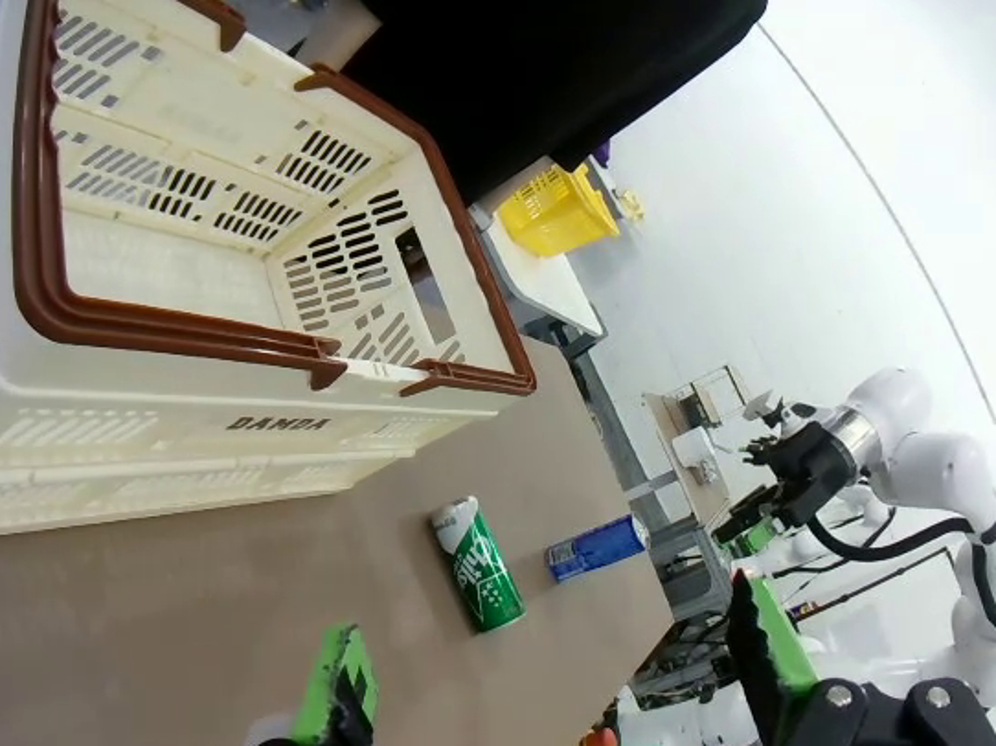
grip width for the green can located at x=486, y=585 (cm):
4.9
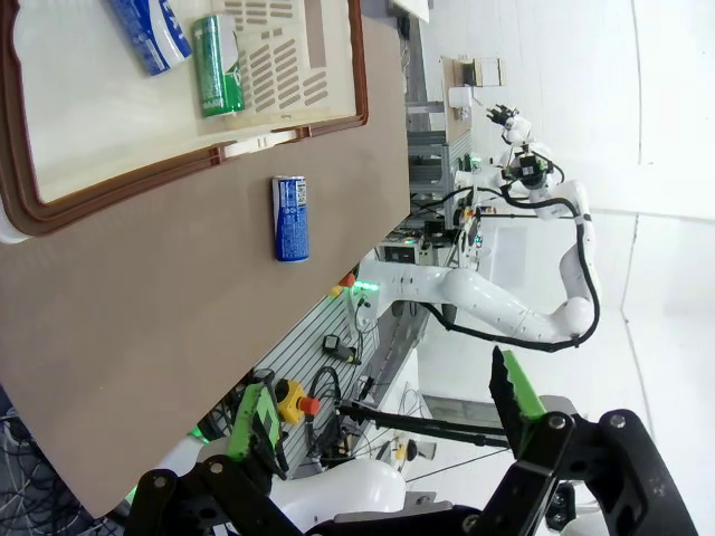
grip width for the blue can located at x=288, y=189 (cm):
5.1
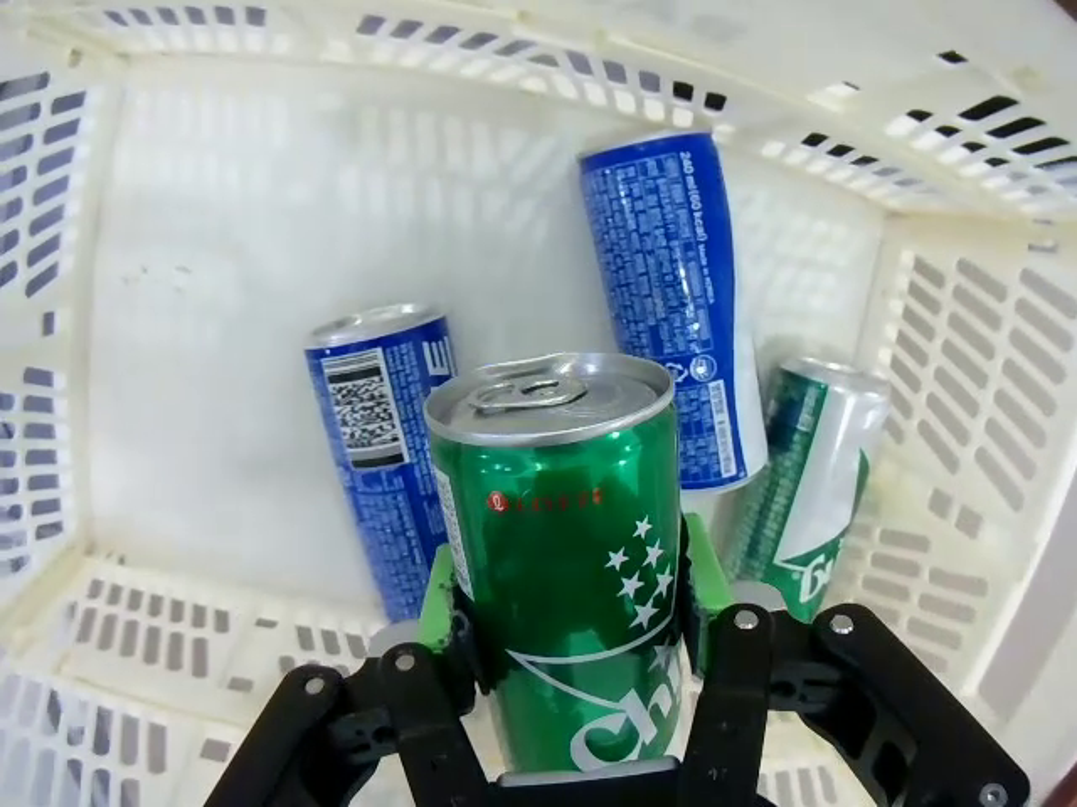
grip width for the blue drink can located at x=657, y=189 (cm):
4.4
